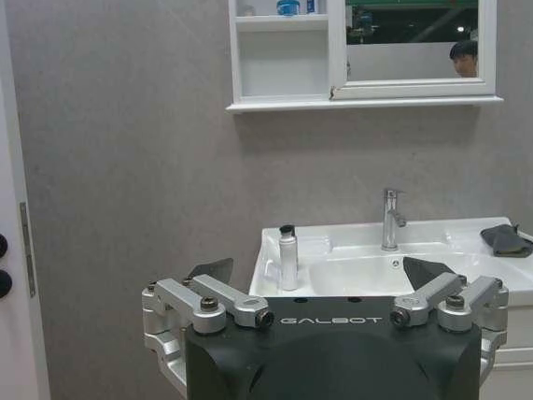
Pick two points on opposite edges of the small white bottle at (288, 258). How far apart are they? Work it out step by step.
Actual size: about 13.7 cm
Edge pixels: (288, 225), (289, 290)
Apparent size = sqrt((289 - 288)^2 + (290 - 225)^2) = 65 px
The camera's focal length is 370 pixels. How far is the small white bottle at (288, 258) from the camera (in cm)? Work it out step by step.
Depth = focal length * actual size / apparent size = 370 * 13.7 / 65 = 78.0 cm
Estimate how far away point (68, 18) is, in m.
0.92
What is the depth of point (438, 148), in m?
1.05
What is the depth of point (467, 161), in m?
1.05
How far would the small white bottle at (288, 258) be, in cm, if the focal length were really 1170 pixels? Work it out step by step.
Depth = focal length * actual size / apparent size = 1170 * 13.7 / 65 = 246.6 cm
